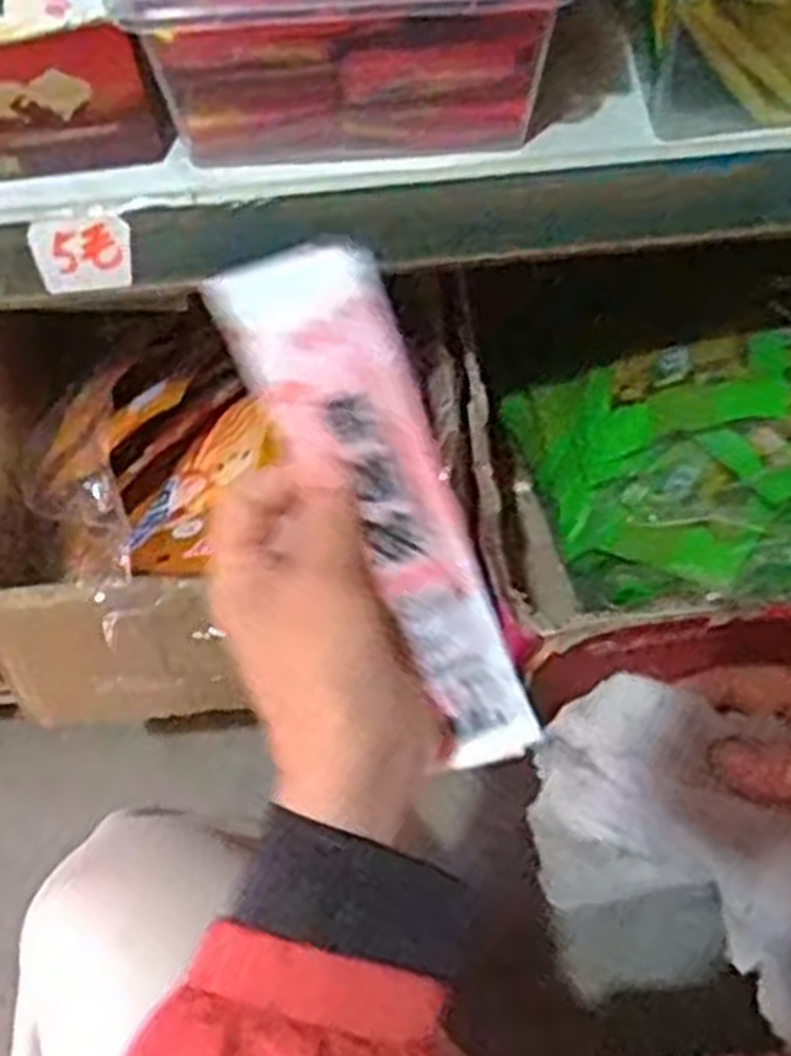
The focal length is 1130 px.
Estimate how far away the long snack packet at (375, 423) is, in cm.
40.1
